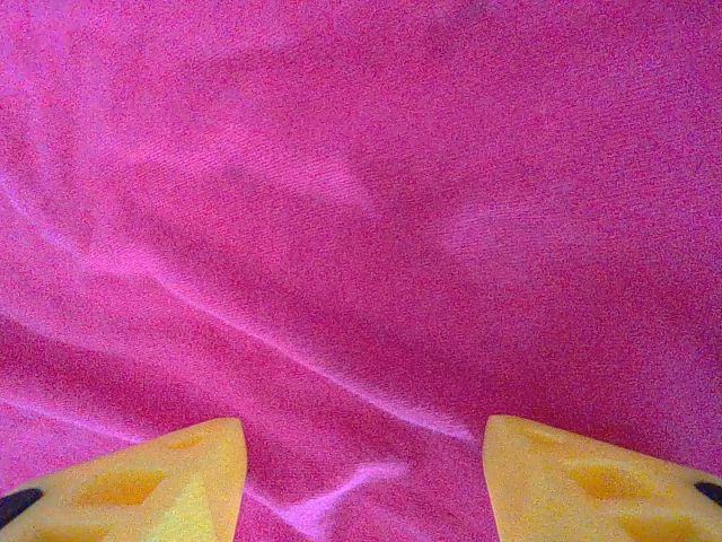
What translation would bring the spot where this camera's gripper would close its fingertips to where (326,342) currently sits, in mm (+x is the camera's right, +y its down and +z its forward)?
(-9, -17, 19)

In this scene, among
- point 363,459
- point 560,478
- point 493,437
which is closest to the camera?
point 560,478

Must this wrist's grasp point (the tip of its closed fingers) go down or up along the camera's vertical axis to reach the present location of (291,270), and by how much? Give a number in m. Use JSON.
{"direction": "up", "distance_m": 0.036}

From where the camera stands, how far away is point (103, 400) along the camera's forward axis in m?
0.15

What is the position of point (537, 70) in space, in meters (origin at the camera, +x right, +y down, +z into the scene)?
(0.032, -0.035, 0.076)

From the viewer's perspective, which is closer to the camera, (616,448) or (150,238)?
(616,448)

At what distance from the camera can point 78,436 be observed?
163 mm

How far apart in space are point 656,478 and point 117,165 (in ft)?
0.45

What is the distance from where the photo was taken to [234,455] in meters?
0.09

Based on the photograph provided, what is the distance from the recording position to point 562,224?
0.272 ft

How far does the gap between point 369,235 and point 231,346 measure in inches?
2.16

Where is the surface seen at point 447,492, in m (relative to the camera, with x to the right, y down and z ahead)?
(0.023, 0.056, 0.112)

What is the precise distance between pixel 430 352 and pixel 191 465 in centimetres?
5.5

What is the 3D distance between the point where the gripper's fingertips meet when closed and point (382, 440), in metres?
0.02

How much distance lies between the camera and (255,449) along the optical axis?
0.424 ft

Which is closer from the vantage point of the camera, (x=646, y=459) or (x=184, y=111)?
(x=646, y=459)

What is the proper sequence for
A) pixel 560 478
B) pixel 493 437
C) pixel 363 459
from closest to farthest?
pixel 560 478
pixel 493 437
pixel 363 459

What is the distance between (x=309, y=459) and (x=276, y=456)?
0.035 ft

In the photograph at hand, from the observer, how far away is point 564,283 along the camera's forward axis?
86 millimetres

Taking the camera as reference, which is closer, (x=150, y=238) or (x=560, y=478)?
(x=560, y=478)

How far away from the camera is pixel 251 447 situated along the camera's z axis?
5.10 inches

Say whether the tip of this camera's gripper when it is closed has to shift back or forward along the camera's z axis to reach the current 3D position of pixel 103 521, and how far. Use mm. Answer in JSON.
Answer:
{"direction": "back", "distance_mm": 34}

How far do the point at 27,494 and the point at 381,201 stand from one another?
77mm

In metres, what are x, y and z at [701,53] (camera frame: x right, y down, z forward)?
(0.053, -0.034, 0.068)

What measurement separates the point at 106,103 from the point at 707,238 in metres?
0.14

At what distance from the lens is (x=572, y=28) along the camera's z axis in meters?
0.07

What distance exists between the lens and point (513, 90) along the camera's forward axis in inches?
3.10
